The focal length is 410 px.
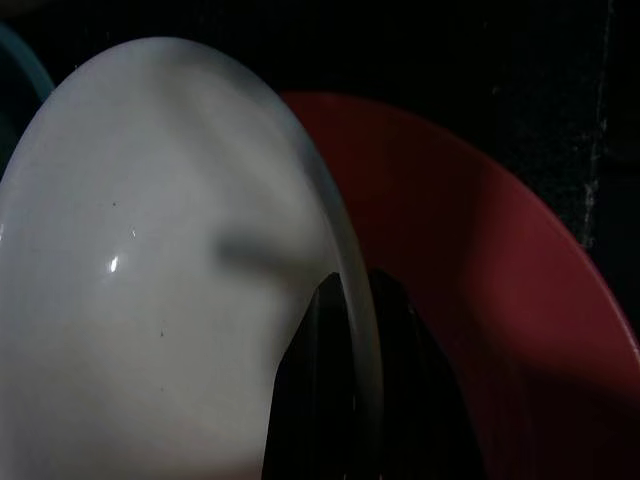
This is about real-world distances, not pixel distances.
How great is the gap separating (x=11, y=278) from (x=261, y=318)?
9.9 cm

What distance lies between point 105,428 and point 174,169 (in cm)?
10.3

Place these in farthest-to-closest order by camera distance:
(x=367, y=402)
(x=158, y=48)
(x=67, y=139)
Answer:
(x=67, y=139)
(x=158, y=48)
(x=367, y=402)

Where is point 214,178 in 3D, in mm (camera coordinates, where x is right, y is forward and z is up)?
(-34, 130, 20)

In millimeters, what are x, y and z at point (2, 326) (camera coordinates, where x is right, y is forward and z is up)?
(-119, 150, -33)

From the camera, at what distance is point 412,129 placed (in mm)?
118

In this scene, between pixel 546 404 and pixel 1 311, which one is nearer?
pixel 546 404

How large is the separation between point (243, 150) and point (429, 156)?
0.177ft

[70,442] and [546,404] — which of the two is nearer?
[546,404]

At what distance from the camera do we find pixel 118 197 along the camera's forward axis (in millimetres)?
148

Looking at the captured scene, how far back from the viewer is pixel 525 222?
0.346ft

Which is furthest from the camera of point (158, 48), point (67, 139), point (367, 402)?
point (67, 139)

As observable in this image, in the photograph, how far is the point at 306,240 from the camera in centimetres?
11.4

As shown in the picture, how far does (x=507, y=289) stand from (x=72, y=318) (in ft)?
0.523

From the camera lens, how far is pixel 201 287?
0.481 feet

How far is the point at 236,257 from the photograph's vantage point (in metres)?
0.136

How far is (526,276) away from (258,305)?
0.081m

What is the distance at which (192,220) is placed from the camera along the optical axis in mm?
143

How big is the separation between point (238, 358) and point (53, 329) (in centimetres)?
7.9

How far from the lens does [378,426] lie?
67 millimetres

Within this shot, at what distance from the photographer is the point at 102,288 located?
0.530 ft

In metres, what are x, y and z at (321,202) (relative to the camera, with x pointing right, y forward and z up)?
(0.000, 0.071, 0.006)
